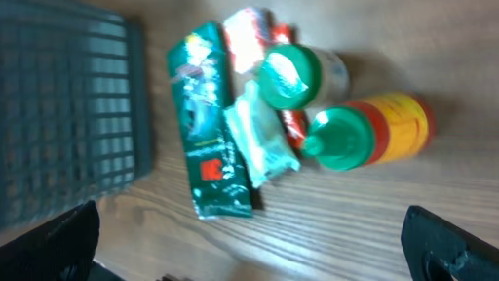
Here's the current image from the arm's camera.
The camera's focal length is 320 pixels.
L/R offset to the mint wrapper at <196, 58>: Left: 8.7 cm
